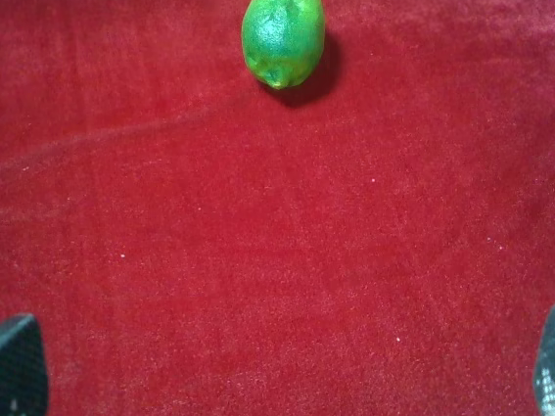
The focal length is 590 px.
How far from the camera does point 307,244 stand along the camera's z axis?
377mm

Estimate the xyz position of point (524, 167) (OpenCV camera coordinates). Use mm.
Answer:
(161, -26, 396)

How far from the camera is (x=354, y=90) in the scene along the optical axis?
429mm

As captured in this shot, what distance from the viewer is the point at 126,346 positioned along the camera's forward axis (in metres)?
0.352

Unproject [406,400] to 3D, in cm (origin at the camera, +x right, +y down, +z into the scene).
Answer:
(7.1, 10.7, 33.6)

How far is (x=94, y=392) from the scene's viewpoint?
341 mm

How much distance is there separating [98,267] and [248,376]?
0.116 meters

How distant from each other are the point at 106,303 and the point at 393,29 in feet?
0.934

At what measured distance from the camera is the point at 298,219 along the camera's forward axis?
38.5 centimetres

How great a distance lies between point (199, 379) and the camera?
343mm

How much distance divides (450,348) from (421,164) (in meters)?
0.121

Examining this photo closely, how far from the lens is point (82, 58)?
1.473ft

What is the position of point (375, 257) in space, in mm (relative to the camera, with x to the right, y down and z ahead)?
(61, 31, 372)

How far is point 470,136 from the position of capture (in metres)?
0.407

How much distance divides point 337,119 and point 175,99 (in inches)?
4.64

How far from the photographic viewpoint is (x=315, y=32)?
395 millimetres

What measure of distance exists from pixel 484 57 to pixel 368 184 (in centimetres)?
13.5

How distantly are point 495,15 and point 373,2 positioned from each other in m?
0.091
